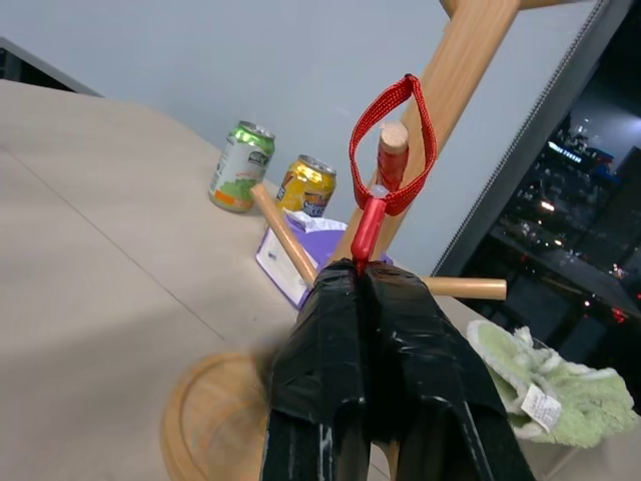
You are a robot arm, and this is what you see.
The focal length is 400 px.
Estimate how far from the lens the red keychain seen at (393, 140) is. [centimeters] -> About 10.6 cm.
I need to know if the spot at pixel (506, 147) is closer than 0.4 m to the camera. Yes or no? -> No.
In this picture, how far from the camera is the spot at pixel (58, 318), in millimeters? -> About 263 mm.
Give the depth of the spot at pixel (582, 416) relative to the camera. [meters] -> About 0.295 m.
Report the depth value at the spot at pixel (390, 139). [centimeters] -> About 10.6 cm.
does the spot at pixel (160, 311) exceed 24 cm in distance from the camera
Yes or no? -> Yes.
